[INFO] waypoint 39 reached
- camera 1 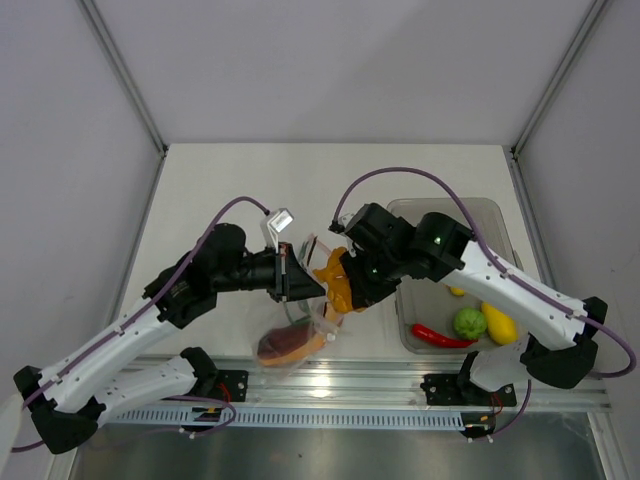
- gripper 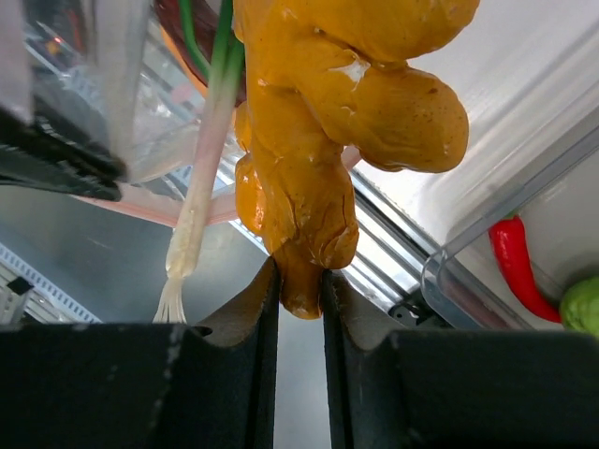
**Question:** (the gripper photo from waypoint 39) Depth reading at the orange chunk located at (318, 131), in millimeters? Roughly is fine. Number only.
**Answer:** 119

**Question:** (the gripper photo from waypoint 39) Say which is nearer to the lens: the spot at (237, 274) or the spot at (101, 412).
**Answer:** spot at (101, 412)

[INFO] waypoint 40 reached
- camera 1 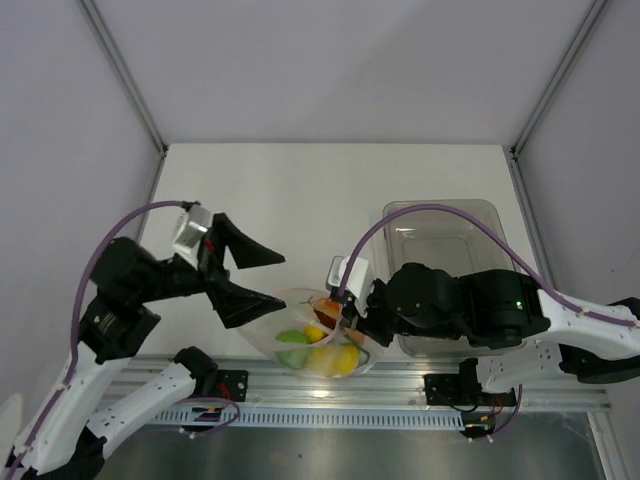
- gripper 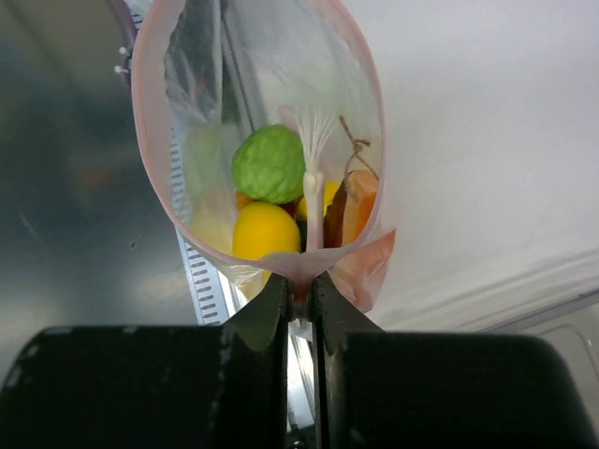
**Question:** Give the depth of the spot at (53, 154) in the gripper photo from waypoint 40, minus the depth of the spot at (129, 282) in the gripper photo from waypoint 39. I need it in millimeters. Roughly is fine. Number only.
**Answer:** -79

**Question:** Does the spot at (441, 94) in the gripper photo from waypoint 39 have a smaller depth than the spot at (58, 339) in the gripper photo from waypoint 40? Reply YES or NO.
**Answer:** NO.

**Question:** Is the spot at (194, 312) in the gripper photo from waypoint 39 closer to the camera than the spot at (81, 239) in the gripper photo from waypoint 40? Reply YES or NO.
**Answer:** NO.

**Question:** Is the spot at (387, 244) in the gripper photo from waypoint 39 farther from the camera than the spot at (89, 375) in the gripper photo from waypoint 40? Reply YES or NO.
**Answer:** YES.

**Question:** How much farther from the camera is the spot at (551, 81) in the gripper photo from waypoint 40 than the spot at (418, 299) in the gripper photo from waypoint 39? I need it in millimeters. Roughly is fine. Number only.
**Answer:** 102

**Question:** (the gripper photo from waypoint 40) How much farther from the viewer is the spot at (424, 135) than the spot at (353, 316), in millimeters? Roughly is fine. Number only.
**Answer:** 421

